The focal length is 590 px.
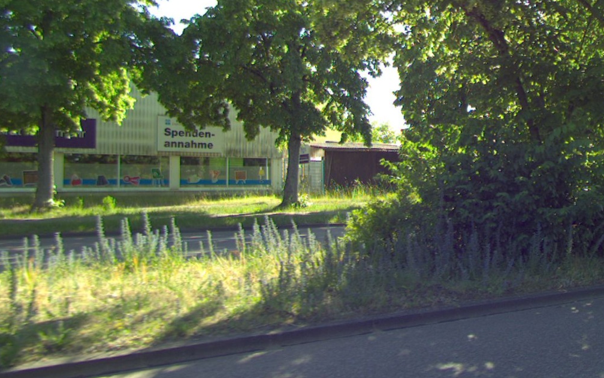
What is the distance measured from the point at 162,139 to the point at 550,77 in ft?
92.0

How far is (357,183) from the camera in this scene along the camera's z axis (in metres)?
37.0

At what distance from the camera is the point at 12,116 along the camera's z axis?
2551 centimetres

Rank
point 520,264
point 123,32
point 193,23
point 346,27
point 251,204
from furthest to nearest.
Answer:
point 251,204 → point 193,23 → point 123,32 → point 346,27 → point 520,264

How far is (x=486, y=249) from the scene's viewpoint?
777 centimetres

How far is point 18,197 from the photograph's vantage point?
2872cm

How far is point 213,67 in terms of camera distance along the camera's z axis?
24292 mm

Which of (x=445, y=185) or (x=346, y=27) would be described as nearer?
(x=445, y=185)

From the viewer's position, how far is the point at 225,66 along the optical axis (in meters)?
23.4

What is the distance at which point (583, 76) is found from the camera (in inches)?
312

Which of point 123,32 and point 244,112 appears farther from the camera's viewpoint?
point 244,112

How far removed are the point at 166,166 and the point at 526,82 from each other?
91.6 feet

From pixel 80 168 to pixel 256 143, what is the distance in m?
9.46

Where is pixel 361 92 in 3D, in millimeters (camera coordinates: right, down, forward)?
(2712, -4236, 26742)

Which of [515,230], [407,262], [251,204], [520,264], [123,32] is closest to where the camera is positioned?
[407,262]

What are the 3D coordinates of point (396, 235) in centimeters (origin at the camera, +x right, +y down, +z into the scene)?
(134, 63, 830)

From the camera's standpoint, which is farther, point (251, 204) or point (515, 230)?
point (251, 204)

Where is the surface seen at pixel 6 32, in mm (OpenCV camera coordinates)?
(-9807, -5109, 21716)

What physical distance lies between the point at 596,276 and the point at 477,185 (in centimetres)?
202

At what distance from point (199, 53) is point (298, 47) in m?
4.59

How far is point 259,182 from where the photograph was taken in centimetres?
3673

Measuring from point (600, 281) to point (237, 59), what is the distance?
61.0 ft

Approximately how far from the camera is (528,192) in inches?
299
